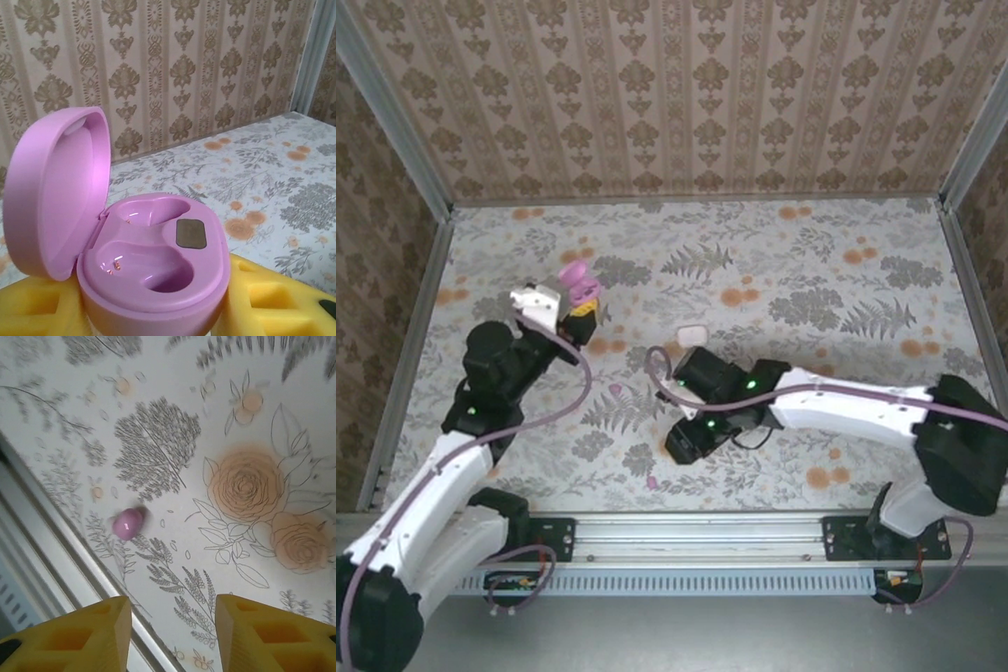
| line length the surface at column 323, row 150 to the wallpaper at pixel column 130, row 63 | 47.0 centimeters |
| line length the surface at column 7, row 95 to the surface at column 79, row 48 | 14.9 centimeters |
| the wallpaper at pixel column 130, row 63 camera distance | 56.0 centimeters |
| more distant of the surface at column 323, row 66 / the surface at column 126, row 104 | the surface at column 323, row 66 |
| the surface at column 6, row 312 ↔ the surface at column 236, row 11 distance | 71.4 centimeters |
